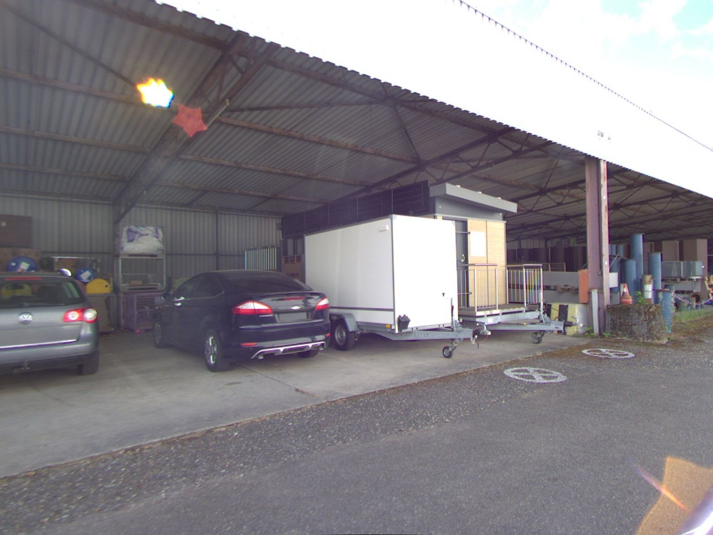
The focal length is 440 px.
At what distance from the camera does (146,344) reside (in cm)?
935

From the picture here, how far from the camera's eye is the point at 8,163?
12.6 m

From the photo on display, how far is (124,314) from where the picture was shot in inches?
461

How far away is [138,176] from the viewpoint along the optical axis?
13150mm

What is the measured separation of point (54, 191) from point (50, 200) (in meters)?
0.35

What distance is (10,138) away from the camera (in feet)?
36.4

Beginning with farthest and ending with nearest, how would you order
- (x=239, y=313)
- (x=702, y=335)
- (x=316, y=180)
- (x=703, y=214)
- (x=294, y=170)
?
(x=703, y=214) > (x=316, y=180) > (x=294, y=170) > (x=702, y=335) > (x=239, y=313)

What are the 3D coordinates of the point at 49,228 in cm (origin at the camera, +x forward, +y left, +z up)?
(1559, 1050, 129)

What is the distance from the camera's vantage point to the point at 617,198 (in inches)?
895

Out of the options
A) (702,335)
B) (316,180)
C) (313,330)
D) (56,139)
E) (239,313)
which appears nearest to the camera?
(239,313)

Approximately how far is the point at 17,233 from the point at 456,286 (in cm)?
1380

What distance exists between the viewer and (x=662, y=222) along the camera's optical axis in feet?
92.5

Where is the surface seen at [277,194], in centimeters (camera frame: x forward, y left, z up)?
(1746, 308, 277)

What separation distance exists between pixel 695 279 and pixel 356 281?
15785mm

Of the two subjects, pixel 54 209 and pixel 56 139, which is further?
pixel 54 209

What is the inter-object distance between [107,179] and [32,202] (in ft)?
11.0

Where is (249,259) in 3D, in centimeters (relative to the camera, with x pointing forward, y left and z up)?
(1874, 446, 32)

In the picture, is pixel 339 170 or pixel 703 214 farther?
pixel 703 214

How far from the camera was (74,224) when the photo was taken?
52.5ft

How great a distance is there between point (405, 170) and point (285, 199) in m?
5.80

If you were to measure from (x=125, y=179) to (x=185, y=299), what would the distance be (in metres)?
8.47

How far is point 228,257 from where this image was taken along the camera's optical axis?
19271 mm

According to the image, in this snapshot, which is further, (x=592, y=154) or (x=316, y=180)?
(x=316, y=180)
